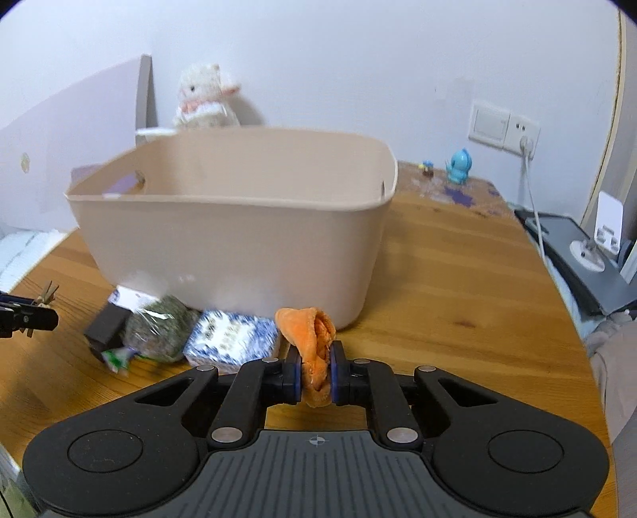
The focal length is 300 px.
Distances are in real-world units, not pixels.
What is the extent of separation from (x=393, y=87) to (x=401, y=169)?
18.3 centimetres

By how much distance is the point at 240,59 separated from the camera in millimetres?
521

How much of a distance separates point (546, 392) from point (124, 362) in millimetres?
332

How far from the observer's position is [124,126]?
1.884 feet

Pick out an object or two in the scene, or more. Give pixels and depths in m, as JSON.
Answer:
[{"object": "orange plush", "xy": [309, 339], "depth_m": 0.118}, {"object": "beige bin", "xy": [239, 239], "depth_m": 0.177}]

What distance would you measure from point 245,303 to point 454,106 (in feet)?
1.93

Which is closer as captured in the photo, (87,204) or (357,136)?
(87,204)

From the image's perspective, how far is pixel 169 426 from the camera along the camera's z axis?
56 millimetres

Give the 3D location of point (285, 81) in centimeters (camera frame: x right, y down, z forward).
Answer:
(-7.1, -43.5, 54.3)

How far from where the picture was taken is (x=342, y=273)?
0.19 m

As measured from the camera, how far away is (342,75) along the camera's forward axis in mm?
516

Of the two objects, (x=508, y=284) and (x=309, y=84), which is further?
(x=309, y=84)

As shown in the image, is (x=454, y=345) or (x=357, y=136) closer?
(x=454, y=345)

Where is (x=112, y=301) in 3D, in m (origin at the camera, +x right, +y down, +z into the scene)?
(-0.196, 0.020, 0.233)

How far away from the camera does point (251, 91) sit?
56.9cm

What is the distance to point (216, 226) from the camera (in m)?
0.17

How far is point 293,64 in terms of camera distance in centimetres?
51.6

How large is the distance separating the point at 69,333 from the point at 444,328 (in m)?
0.36
